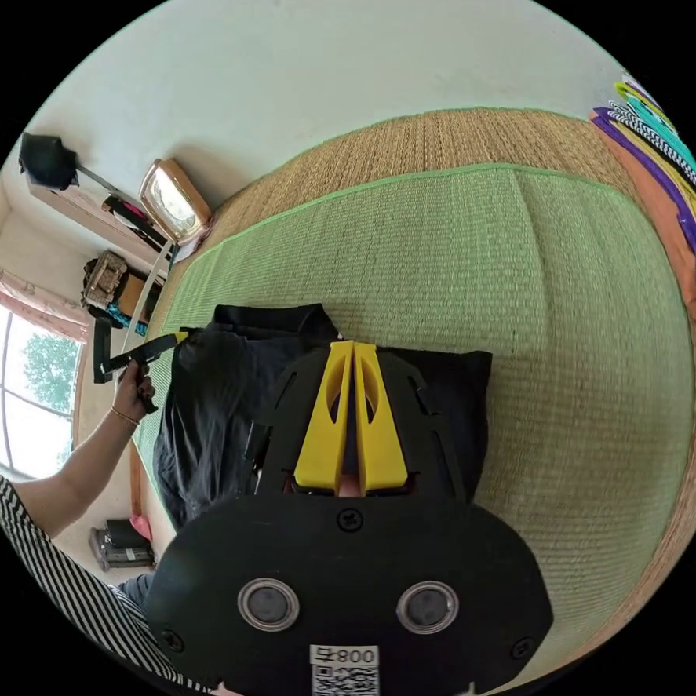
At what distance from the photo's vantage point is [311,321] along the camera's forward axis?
27.4 cm

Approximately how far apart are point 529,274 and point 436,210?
0.153m

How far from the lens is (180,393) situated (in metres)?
0.415

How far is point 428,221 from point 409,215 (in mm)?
33

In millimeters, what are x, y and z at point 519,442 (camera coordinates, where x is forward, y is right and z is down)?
(149, 152, 83)

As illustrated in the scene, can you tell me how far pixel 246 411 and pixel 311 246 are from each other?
0.958 ft

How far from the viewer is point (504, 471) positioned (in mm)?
147

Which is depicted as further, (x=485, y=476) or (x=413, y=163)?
(x=413, y=163)

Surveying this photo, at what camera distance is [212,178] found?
0.641m

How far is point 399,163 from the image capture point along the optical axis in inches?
12.60

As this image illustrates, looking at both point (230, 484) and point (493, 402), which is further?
point (230, 484)

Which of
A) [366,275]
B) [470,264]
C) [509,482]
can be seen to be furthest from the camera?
[366,275]

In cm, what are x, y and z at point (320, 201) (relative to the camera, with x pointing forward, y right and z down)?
(39.0, -5.5, -30.0)

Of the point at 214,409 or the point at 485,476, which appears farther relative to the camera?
the point at 214,409

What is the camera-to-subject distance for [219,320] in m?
0.400

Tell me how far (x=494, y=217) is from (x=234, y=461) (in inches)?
19.25

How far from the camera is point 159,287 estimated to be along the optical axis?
1825 millimetres

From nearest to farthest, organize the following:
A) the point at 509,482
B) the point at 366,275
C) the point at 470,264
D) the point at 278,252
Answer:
the point at 509,482, the point at 470,264, the point at 366,275, the point at 278,252

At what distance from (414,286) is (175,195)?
1054mm

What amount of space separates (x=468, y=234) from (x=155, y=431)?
0.922 meters

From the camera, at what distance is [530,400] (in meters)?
0.154

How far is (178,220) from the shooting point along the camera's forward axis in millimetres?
792

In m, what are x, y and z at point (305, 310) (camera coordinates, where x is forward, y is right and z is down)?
(0.303, -0.059, -0.053)
